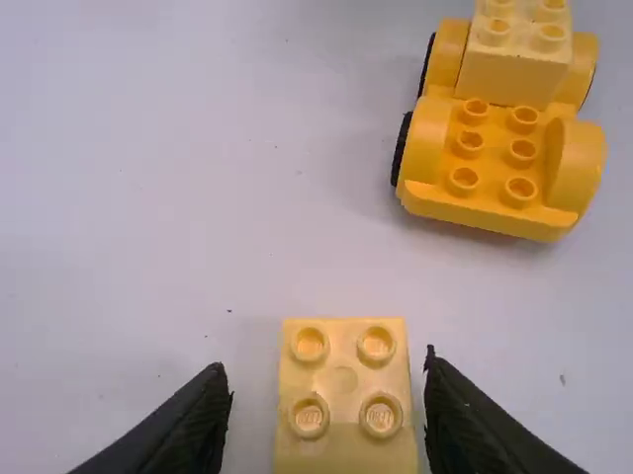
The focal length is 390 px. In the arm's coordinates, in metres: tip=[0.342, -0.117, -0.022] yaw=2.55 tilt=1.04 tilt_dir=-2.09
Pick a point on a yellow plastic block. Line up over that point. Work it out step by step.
Yellow plastic block: at (517, 54)
Going straight down, the gripper lands at: (326, 380)
Error right in the image ~ 0.064 m
Error up in the image ~ 0.093 m
Image right, in the arm's axes = (cos(yaw), sin(yaw)) = (cos(2.55), sin(2.55)) = (-0.830, 0.558)
Image up, in the arm's axes = (-sin(yaw), cos(yaw)) = (-0.558, -0.830)
Move = error right * image right + error up * image up = 0.064 * (-0.830, 0.558) + 0.093 * (-0.558, -0.830) = (-0.105, -0.041) m
Goal = tip + move = (0.342, -0.117) + (-0.105, -0.041) = (0.237, -0.158) m
Distance to move = sqrt((-0.105)**2 + (-0.041)**2) = 0.113 m
Lined up before moving (within 0.02 m)? 0.113 >= 0.02, so no
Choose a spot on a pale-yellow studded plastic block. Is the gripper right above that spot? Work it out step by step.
Pale-yellow studded plastic block: at (343, 414)
Going straight down, the gripper lands at: (326, 380)
Error right in the image ~ 0.004 m
Error up in the image ~ -0.008 m
Image right, in the arm's axes = (cos(yaw), sin(yaw)) = (cos(2.55), sin(2.55)) = (-0.830, 0.558)
Image up, in the arm's axes = (-sin(yaw), cos(yaw)) = (-0.558, -0.830)
Move = error right * image right + error up * image up = 0.004 * (-0.830, 0.558) + (-0.008) * (-0.558, -0.830) = (0.001, 0.009) m
Goal = tip + move = (0.342, -0.117) + (0.001, 0.009) = (0.343, -0.108) m
Distance to move = sqrt(0.001**2 + 0.009**2) = 0.009 m
Lined up (within 0.02 m)? 0.009 < 0.02, so yes
